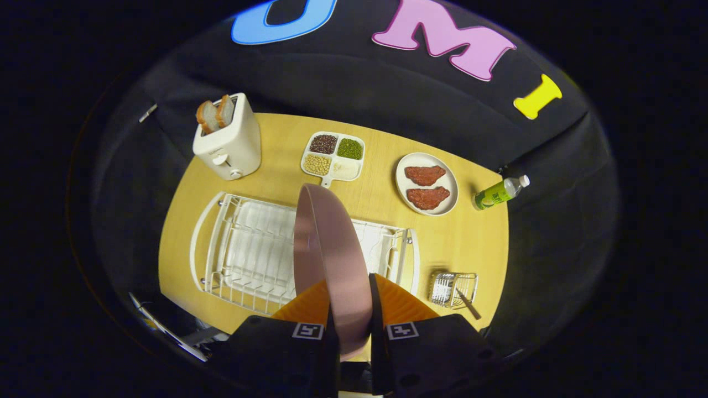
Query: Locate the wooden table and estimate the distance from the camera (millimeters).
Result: (470, 243), 453 millimeters
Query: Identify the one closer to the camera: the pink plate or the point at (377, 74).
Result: The pink plate.
